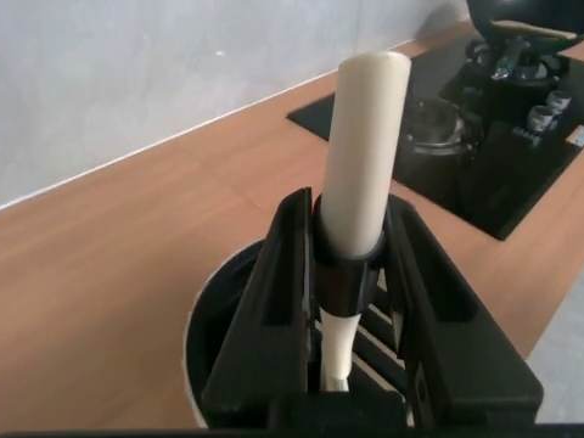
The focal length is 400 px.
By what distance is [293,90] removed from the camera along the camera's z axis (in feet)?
2.775

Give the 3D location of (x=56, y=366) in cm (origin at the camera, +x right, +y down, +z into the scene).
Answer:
(-22.5, 14.2, 39.0)

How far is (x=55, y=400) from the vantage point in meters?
0.366

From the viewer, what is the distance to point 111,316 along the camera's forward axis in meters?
0.431

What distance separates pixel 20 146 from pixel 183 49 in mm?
275

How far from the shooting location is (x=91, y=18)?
53.2 centimetres

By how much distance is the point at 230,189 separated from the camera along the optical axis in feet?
1.957

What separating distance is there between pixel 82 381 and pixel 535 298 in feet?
1.453

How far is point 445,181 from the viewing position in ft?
1.756

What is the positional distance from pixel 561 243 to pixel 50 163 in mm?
682

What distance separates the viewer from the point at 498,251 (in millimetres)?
437

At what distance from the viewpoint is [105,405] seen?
364 mm

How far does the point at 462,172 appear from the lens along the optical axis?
0.531m

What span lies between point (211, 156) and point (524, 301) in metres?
0.491

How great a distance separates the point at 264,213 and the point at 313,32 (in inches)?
18.40

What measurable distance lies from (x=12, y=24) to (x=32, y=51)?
0.110 feet

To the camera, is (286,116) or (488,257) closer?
(488,257)

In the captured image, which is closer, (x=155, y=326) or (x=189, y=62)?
(x=155, y=326)

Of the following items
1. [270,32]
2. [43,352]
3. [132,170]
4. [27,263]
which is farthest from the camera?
[270,32]

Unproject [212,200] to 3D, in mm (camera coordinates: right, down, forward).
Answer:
(-112, -27, 572)

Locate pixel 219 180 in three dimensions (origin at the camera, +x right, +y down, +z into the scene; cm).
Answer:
(-10.8, -5.8, 60.9)

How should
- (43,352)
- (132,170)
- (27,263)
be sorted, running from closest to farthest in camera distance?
(43,352) < (27,263) < (132,170)
